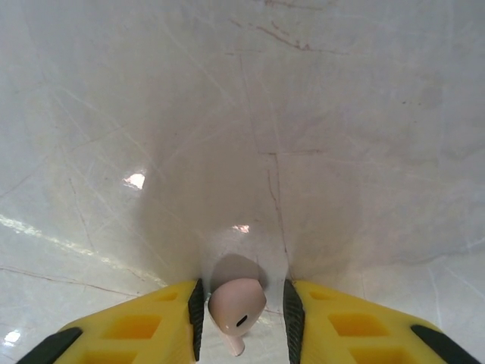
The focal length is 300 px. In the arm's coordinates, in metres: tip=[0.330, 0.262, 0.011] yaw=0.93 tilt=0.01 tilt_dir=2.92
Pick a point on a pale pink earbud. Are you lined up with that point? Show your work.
Pale pink earbud: pixel (238, 302)
Spot straight below the gripper: (243, 295)
Offset right in the image: about -0.001 m
Offset up in the image: about 0.005 m (measured parallel to the ground, though from here the point appears below the landing spot)
Image right, in the arm's axes = (cos(yaw), sin(yaw)) = (cos(0.93), sin(0.93)) = (0.598, 0.802)
Image up, in the arm's axes = (-sin(yaw), cos(yaw)) = (-0.802, 0.598)
Move = offset right * image right + offset up * image up = -0.001 * (0.598, 0.802) + 0.005 * (-0.802, 0.598) = (-0.005, 0.002) m
New position = tip + move = (0.330, 0.262) + (-0.005, 0.002) = (0.325, 0.264) m
Distance to move = sqrt((-0.005)^2 + 0.002^2) = 0.005 m
Lined up (within 0.02 m)? 0.005 < 0.02, so yes
